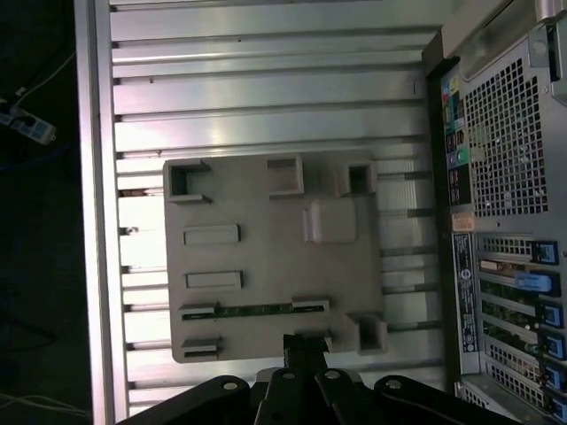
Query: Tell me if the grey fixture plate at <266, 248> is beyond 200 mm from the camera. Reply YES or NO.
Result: YES
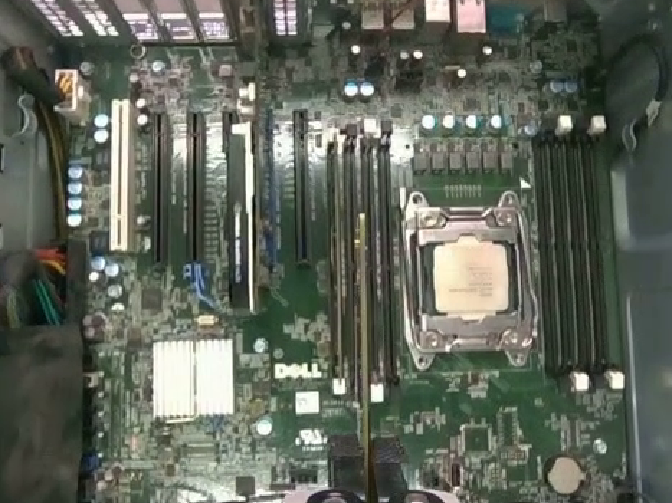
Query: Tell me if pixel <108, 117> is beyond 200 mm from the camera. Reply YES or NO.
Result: YES
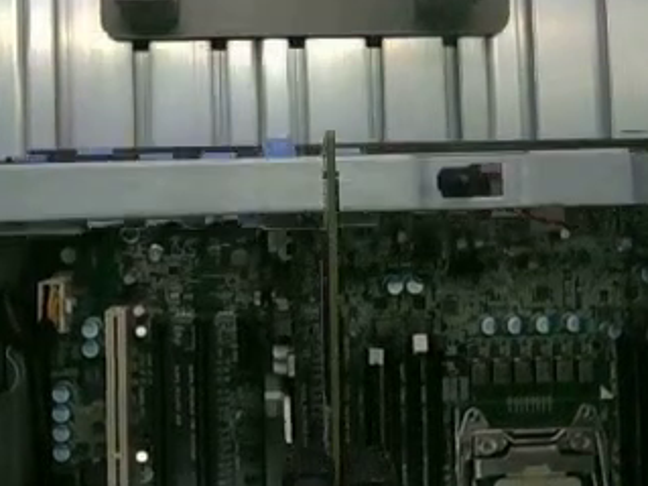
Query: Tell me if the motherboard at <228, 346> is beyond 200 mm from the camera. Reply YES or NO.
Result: YES
